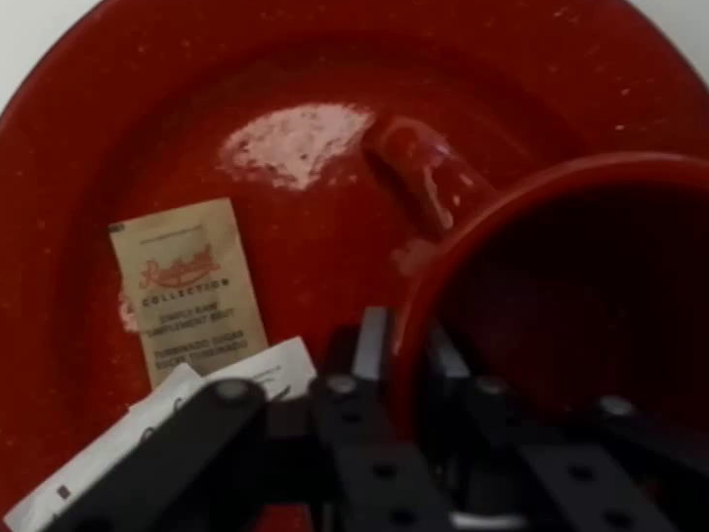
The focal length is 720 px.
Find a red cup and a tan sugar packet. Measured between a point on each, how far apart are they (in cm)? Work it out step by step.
Red cup: at (646, 165), depth ~ 14.0 cm
Tan sugar packet: at (187, 283), depth ~ 24.5 cm
Difference in the image plane ~ 10.3 cm
Depth difference = 24.5 - 14.0 = 10.5 cm
Distance = sqrt(difference in the image plane**2 + depth difference**2) = sqrt(10.3**2 + 10.5**2) = 14.7 cm
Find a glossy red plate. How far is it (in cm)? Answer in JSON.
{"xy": [52, 162], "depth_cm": 23.6}
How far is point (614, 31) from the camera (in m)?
0.215
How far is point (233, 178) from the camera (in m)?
0.245
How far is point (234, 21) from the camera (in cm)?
22.8
